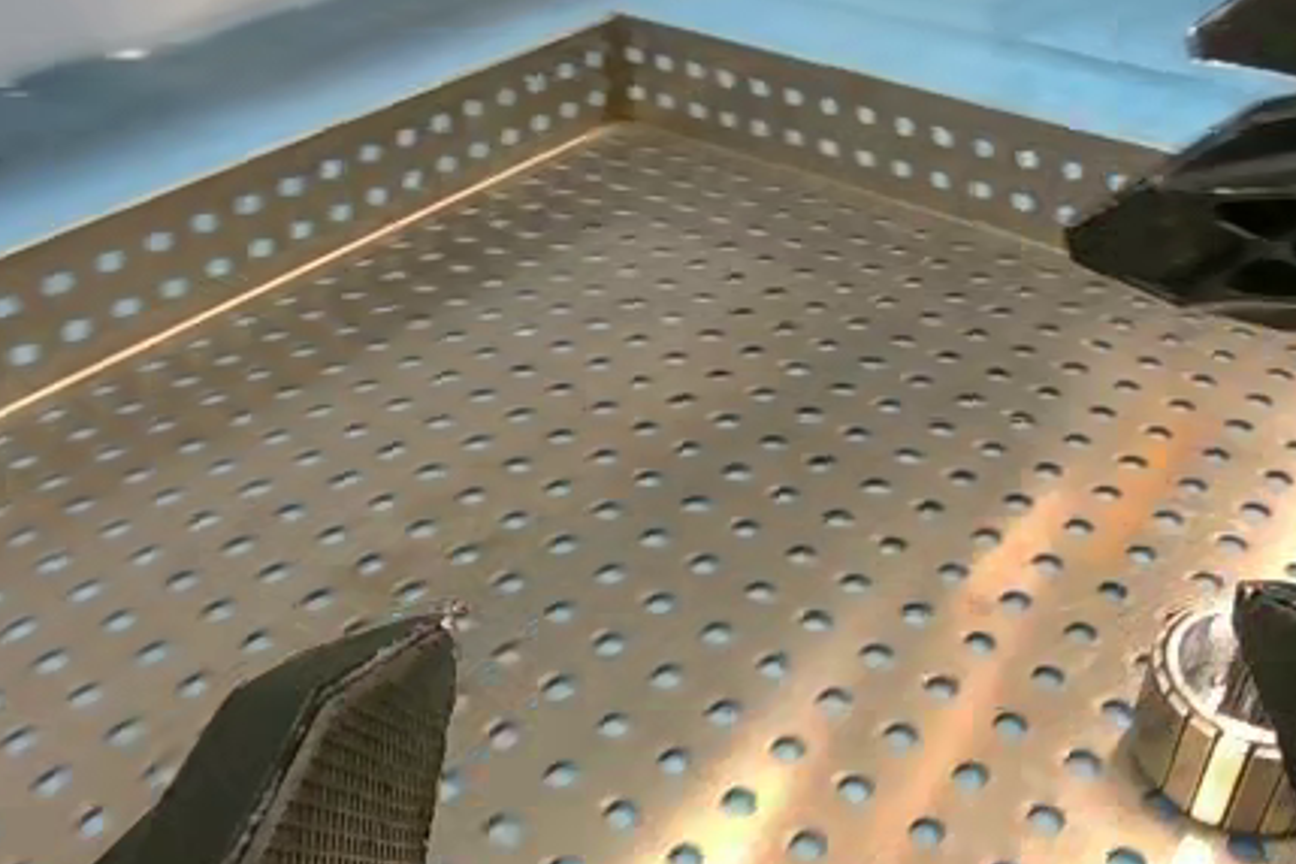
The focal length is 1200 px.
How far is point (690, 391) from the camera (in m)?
0.318
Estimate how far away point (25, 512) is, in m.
0.281
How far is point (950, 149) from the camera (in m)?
0.381
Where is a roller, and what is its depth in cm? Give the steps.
Position in the image: (1209, 720)
Edge pixels: (1166, 617), (1231, 834)
Span in pixels = √((1231 - 1166)² + (834 - 617)²) = 227 px
Physical span ≈ 3.9 cm
Depth = focal length × physical span / span in pixels = 1200 × 3.9 / 227 = 20.6 cm
